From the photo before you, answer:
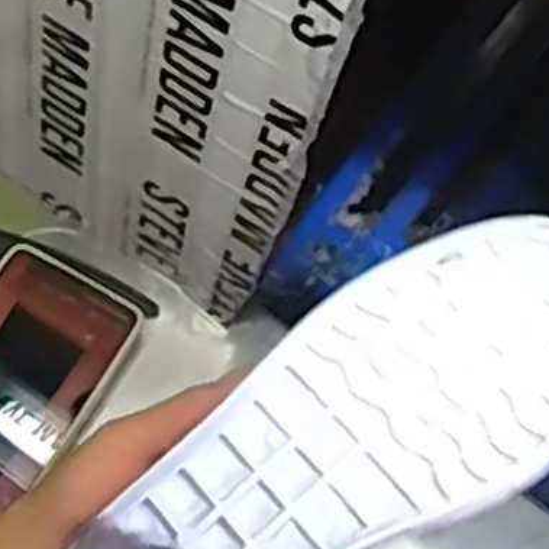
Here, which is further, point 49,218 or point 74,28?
point 49,218

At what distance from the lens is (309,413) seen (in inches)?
14.40

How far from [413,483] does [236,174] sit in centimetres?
15.7

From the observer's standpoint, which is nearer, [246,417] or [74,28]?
[246,417]

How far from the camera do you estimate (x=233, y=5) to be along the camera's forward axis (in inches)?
14.70

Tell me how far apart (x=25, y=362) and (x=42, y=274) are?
0.047 meters

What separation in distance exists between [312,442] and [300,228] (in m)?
0.261

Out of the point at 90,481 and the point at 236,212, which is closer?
the point at 90,481

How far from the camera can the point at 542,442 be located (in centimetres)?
34.9

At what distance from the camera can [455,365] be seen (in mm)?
370

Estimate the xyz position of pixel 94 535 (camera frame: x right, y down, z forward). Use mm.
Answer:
(-63, 91, 355)

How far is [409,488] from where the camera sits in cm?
35.0

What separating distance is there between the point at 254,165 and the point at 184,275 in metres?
0.115

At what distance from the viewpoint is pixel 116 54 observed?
43.0cm

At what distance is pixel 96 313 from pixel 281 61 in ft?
0.612

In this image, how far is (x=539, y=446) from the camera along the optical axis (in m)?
0.349

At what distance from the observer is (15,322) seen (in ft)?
1.667

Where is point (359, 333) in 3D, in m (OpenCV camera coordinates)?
(0.031, 0.022, 0.376)

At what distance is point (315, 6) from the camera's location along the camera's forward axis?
1.166ft

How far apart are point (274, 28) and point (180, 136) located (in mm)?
88

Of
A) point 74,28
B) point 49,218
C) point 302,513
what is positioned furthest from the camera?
point 49,218

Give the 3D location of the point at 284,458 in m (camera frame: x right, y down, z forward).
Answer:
(0.004, 0.065, 0.363)

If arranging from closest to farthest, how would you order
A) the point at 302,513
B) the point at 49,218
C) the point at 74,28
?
the point at 302,513 < the point at 74,28 < the point at 49,218
